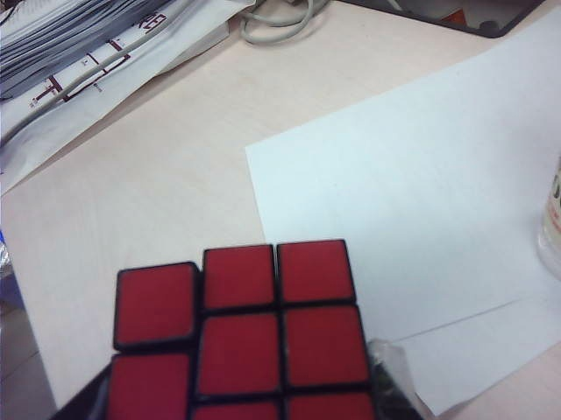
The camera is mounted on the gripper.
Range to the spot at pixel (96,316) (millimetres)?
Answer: Roughly 300 millimetres
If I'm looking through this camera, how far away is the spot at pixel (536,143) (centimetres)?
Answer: Roughly 27.6 centimetres
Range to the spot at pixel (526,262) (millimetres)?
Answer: Roughly 230 millimetres
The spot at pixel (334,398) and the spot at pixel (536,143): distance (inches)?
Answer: Roughly 10.6 inches
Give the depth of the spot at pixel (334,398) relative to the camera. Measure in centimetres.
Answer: Roughly 7.9 centimetres
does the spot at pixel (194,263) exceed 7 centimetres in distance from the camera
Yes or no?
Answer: Yes
